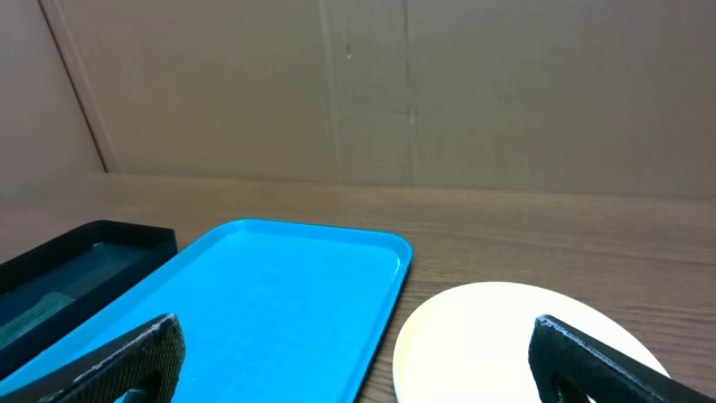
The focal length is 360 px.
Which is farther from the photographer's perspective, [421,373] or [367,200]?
[367,200]

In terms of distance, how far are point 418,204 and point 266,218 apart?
24.7 cm

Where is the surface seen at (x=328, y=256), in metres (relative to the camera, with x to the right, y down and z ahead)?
(-0.034, 0.073, 0.468)

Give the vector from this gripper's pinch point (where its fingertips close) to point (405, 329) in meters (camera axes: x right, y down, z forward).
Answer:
(0.042, 0.072, 0.204)

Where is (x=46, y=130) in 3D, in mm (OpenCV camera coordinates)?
(-750, -169, 874)

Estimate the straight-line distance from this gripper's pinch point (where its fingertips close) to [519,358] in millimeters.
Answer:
258

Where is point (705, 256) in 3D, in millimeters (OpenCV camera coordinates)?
(378, 61, 388)

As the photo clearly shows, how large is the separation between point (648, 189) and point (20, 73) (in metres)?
1.246

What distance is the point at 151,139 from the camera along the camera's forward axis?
2.794 ft

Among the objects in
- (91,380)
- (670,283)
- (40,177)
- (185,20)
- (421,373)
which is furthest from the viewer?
(40,177)

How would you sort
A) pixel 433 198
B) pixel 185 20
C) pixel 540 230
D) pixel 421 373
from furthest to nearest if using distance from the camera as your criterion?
pixel 185 20 > pixel 433 198 > pixel 540 230 > pixel 421 373

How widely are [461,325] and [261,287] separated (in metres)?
0.227

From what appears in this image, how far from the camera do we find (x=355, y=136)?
65.3 centimetres

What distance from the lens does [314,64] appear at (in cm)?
62.5

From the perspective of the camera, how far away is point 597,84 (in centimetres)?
48.8

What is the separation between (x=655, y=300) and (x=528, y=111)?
29.9cm

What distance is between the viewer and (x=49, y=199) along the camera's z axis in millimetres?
799

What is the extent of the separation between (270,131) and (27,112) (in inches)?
23.97

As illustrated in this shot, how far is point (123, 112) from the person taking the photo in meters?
0.851

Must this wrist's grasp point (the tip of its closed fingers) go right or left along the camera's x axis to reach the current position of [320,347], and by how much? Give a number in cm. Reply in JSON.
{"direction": "left", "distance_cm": 3.1}

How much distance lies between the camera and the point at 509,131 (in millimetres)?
555

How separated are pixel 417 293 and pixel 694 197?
1.430 ft

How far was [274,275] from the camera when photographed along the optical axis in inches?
17.35

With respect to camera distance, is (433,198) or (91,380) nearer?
(91,380)

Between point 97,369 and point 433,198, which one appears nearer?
point 97,369

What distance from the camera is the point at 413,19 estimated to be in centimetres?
53.8

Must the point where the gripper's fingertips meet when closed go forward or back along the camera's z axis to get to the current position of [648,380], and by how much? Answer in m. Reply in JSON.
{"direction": "back", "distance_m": 0.034}
